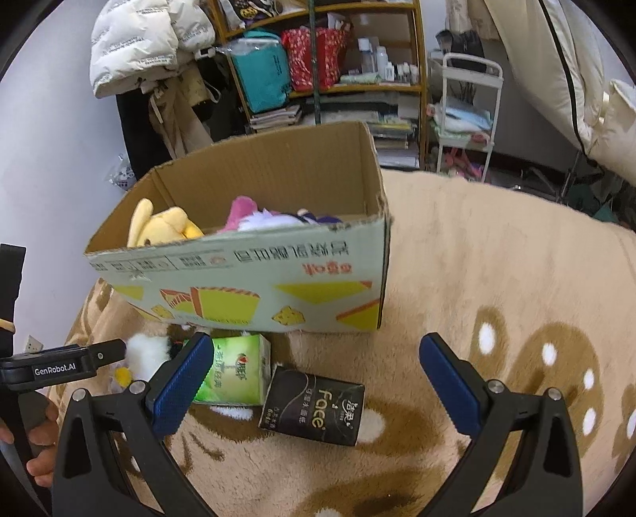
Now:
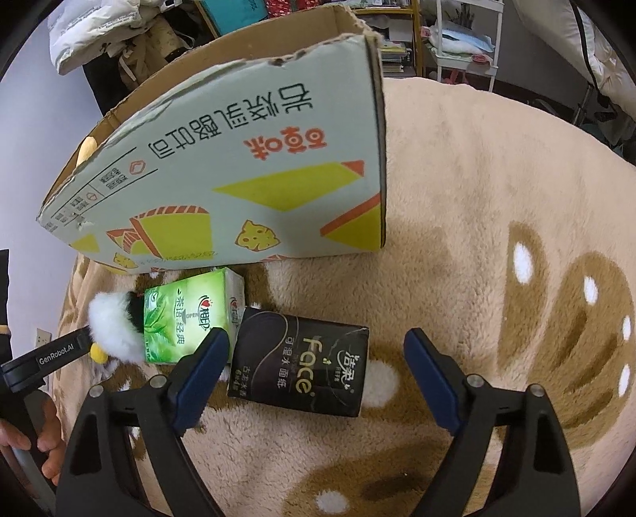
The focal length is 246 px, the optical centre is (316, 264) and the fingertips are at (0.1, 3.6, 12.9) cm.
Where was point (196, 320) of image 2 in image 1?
[233, 371]
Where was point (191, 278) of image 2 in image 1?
[230, 339]
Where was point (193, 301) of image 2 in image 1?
[232, 356]
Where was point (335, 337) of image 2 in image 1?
[341, 390]
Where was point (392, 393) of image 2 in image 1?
[379, 433]
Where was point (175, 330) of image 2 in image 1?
[213, 376]
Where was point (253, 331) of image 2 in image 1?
[282, 383]
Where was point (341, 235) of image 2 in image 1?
[350, 320]
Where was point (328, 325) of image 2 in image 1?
[336, 382]
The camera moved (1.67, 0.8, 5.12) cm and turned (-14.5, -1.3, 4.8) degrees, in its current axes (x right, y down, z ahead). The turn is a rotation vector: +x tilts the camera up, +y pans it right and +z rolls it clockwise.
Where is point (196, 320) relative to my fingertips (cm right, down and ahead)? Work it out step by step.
In image 1: (233, 371)
Lens distortion: too large to triangulate
Depth by eye ≈ 12.2 cm
Right of the camera ≈ -6.7 cm
Down from the camera ≈ 3.1 cm
Offset = (right, down, depth) - fingertips = (-6.7, 3.1, 12.2) - (0.1, 3.6, 12.9) = (-6.8, -0.5, -0.7) cm
Between the fingers? no
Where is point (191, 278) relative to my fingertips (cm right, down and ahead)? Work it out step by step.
In image 1: (230, 339)
Lens distortion: too large to triangulate
Depth by eye ≈ 13.4 cm
Right of the camera ≈ -7.5 cm
Down from the camera ≈ 0.9 cm
Offset = (right, down, depth) - fingertips = (-7.5, 0.9, 13.4) - (0.1, 3.6, 12.9) = (-7.6, -2.7, 0.5) cm
Between the fingers? no
